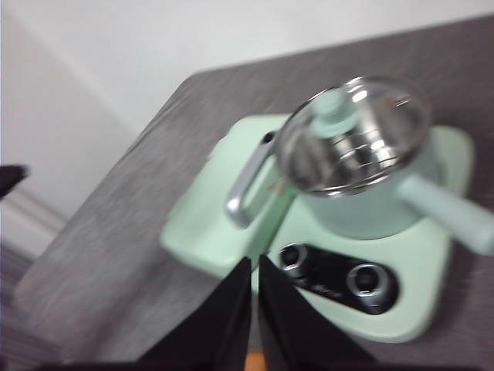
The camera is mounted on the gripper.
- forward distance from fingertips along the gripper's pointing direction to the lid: 24.5 centimetres
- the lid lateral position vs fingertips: 10.8 centimetres right
